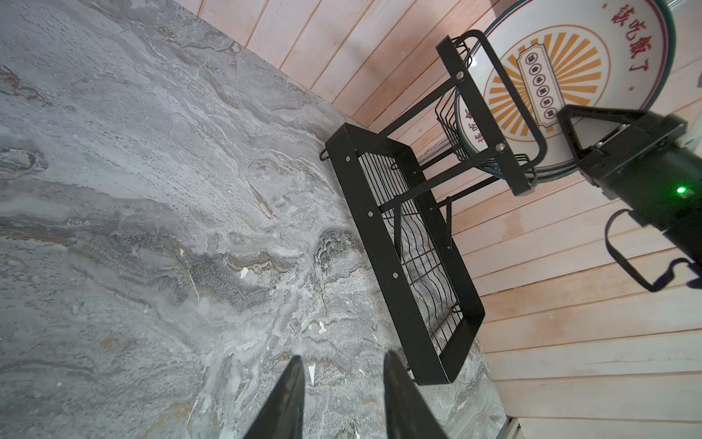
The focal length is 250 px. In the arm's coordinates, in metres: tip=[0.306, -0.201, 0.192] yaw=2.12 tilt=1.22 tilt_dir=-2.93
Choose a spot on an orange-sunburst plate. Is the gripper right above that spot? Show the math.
Orange-sunburst plate: at (550, 72)
Spot straight below the gripper: (194, 395)
Error right in the image ~ 0.216 m
Error up in the image ~ 0.306 m
Image right, in the arm's axes = (cos(yaw), sin(yaw)) = (cos(2.12), sin(2.12)) = (-0.522, 0.853)
Image up, in the arm's axes = (-sin(yaw), cos(yaw)) = (-0.853, -0.522)
Move = error right * image right + error up * image up = 0.216 * (-0.522, 0.853) + 0.306 * (-0.853, -0.522) = (-0.374, 0.025) m
New position = tip + move = (0.306, -0.201) + (-0.374, 0.025) = (-0.068, -0.176) m
Distance to move = sqrt((-0.374)**2 + 0.025**2) = 0.375 m
Lined up (within 0.02 m)? 0.375 >= 0.02, so no
